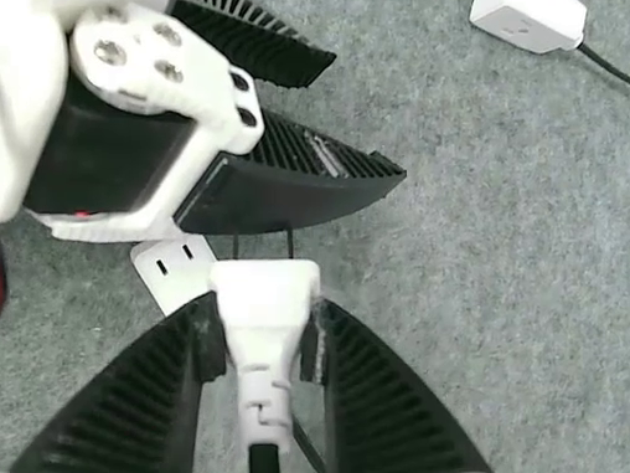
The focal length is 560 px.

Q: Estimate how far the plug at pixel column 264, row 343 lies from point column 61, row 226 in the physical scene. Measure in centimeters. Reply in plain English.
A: Around 5.0 cm, point to point.
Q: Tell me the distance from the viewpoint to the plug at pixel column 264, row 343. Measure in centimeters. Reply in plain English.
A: About 12.1 cm.
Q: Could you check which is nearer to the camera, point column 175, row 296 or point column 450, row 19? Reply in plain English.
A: That's point column 175, row 296.
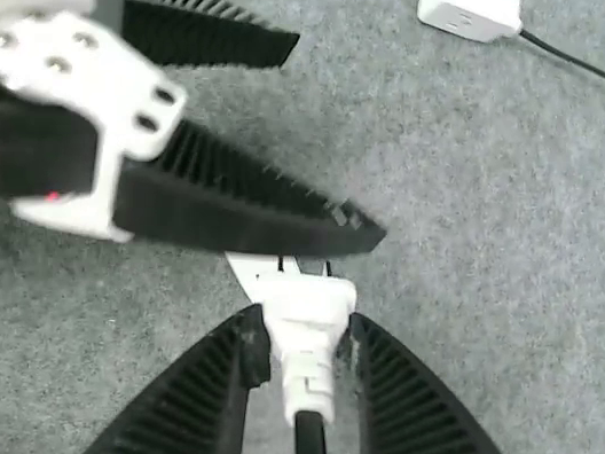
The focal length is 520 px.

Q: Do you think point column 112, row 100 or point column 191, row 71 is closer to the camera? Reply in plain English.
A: Closer: point column 112, row 100
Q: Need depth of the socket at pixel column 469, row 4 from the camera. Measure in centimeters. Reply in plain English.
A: Its depth is about 27.5 cm.
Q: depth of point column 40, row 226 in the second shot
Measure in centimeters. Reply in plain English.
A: 25.9 cm.
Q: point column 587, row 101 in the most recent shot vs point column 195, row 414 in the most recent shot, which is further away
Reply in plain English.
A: Point column 587, row 101 in the most recent shot, by depth.
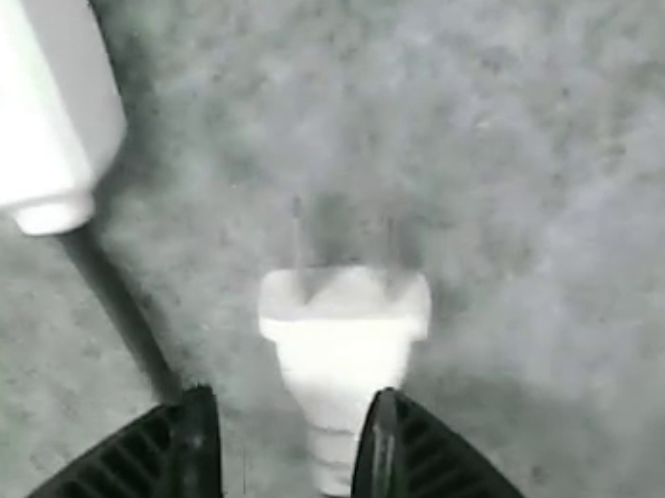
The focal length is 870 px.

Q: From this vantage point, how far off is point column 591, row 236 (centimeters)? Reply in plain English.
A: Somewhere near 13.0 cm.
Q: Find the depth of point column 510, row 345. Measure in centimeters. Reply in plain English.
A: 14.1 cm, roughly.
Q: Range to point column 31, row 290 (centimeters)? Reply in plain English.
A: Close to 14.5 cm.
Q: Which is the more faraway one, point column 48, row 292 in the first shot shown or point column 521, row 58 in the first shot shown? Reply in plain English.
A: It would be point column 521, row 58 in the first shot shown.
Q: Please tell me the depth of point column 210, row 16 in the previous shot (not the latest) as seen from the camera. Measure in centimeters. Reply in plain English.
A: Its depth is about 16.4 cm.
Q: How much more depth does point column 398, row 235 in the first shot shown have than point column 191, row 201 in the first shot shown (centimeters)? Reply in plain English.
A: Roughly 16.9 cm.
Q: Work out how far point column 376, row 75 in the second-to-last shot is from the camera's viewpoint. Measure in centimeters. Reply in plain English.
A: Around 29.9 cm.
